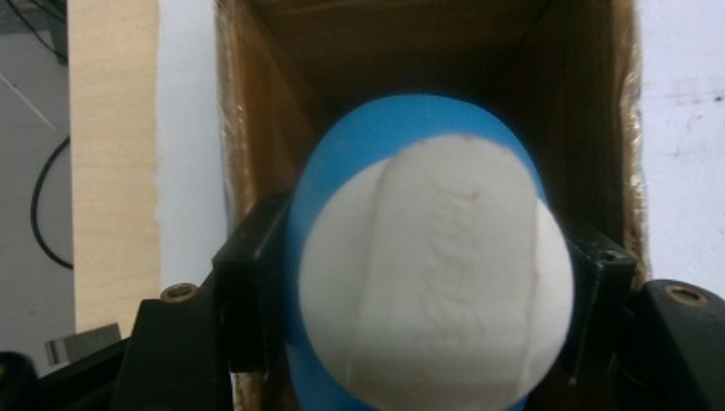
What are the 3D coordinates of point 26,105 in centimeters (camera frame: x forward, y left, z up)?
(108.0, 92.7, 27.6)

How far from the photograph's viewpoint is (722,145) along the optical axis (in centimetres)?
23.7

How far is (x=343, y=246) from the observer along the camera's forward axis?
0.07 m

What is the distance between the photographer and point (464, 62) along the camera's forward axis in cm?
16.1

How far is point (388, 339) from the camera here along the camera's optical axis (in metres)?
0.06

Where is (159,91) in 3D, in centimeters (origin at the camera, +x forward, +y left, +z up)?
(28.7, 14.9, 8.4)

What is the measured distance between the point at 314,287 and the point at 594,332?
0.05m

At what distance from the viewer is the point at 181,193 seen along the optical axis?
28.3cm

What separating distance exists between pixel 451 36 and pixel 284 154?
0.07m

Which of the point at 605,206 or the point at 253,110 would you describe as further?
the point at 253,110

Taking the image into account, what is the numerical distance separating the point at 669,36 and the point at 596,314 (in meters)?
0.26

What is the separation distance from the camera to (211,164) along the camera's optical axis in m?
0.28

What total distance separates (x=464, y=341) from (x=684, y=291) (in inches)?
1.70

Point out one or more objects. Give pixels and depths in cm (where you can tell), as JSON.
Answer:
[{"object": "box", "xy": [262, 143]}, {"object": "blue bottle", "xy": [345, 159]}, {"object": "tabletop", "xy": [186, 125], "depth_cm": 28.3}]

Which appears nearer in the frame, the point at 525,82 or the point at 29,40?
the point at 525,82

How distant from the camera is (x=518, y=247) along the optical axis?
0.06 m

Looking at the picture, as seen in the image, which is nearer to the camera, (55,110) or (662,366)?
(662,366)

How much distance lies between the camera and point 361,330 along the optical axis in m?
0.06
